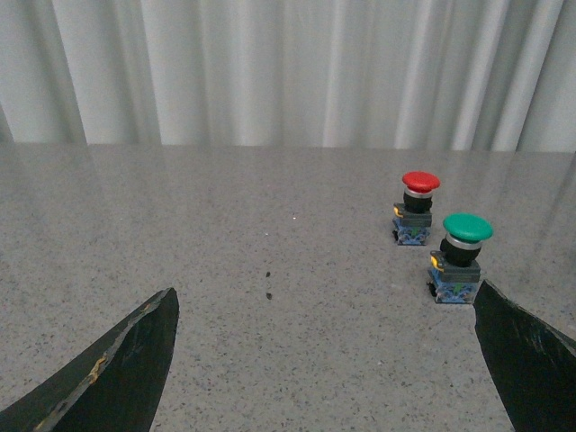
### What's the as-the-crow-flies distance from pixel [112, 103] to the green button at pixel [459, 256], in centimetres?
about 67.3 cm

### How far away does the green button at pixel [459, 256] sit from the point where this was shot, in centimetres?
about 29.9 cm

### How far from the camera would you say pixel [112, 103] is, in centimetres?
about 69.1 cm

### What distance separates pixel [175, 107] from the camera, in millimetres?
about 684 mm

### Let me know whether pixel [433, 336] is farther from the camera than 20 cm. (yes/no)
yes

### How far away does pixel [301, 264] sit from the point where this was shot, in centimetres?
about 37.0 cm

